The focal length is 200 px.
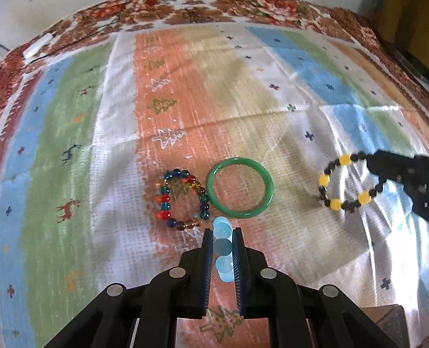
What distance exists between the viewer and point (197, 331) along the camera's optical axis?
0.14m

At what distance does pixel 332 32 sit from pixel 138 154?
0.94m

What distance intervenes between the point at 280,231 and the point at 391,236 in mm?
172

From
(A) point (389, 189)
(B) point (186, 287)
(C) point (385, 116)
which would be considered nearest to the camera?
(B) point (186, 287)

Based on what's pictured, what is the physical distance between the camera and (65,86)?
1.032 ft

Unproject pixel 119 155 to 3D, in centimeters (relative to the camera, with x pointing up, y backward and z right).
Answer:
(2.4, -22.9, -11.7)

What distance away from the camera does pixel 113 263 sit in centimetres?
16.3

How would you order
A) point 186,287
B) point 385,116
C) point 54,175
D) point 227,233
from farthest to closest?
point 385,116
point 54,175
point 227,233
point 186,287

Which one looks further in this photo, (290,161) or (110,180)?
(290,161)

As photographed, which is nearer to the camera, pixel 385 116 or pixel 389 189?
pixel 389 189

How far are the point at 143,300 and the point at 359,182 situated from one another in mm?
286

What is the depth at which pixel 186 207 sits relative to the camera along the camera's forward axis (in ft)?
0.66

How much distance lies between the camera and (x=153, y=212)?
196mm

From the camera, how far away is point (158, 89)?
0.984 ft

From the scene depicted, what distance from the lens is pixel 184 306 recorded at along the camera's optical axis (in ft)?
0.20

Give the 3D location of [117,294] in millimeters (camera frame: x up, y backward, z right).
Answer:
(-44, -60, -37)

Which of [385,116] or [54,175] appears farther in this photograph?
[385,116]

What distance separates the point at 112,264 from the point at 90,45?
596mm

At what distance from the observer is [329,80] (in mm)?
360

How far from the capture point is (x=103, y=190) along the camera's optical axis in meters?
0.20

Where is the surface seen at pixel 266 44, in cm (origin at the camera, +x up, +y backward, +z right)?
(33.0, -42.3, 12.5)

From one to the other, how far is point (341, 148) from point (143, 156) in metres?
0.27

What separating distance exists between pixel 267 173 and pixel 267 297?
17.3 cm
